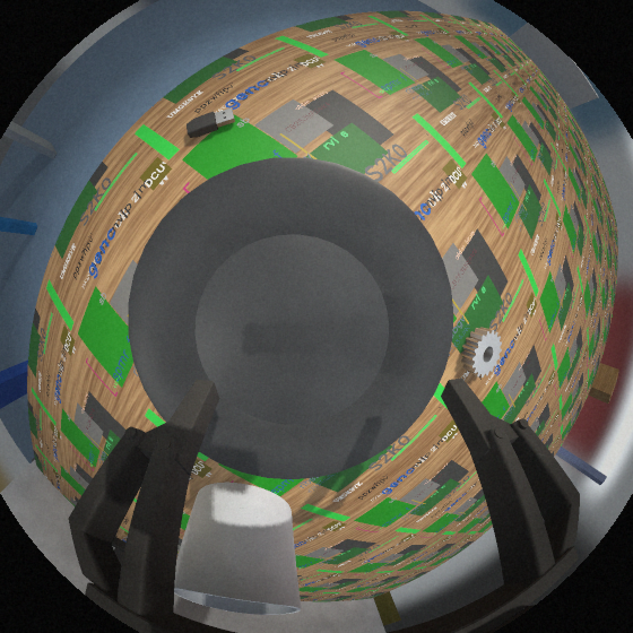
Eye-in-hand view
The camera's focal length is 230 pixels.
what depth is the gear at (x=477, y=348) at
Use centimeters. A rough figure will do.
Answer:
~13 cm
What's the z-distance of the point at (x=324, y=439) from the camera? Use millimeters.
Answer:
~131 mm
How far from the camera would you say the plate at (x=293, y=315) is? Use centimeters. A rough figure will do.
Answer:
~12 cm
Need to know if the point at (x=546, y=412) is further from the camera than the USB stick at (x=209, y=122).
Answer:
yep
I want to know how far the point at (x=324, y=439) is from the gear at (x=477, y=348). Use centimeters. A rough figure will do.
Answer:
~12 cm
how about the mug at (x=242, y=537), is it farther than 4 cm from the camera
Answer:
yep
